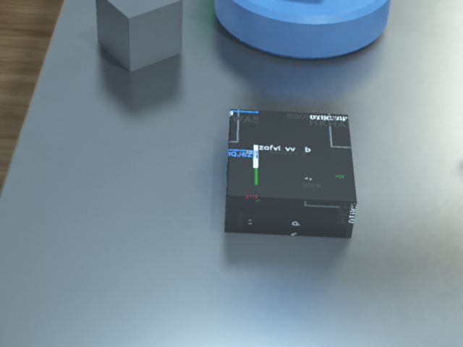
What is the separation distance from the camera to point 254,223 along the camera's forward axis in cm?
56.2

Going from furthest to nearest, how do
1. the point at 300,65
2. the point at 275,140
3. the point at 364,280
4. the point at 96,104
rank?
1. the point at 300,65
2. the point at 96,104
3. the point at 275,140
4. the point at 364,280

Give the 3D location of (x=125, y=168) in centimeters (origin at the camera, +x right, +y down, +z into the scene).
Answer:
(-6.4, -0.3, 60.6)

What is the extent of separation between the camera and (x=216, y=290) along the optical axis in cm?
53.5

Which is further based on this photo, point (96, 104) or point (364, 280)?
point (96, 104)

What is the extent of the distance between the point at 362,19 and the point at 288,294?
23.8cm

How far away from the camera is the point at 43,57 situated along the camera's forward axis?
1.922 metres

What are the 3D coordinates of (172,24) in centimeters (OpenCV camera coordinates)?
(-4.0, -10.1, 68.1)

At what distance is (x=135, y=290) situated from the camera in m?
0.532

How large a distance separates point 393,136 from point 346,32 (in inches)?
3.63

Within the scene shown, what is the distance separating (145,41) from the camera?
0.674 m

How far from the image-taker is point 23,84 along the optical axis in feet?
6.085

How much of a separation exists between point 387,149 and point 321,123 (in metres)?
0.055

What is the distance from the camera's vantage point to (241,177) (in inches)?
22.10

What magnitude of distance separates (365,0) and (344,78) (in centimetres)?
5.9

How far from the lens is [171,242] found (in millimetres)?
560

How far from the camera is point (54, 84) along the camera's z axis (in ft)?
2.189

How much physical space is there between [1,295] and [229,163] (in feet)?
0.475

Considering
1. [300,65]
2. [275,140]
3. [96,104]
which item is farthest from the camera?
[300,65]

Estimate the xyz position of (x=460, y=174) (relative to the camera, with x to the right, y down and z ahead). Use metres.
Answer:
(0.140, 0.001, 0.615)

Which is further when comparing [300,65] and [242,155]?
[300,65]

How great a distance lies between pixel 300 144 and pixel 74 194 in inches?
5.31
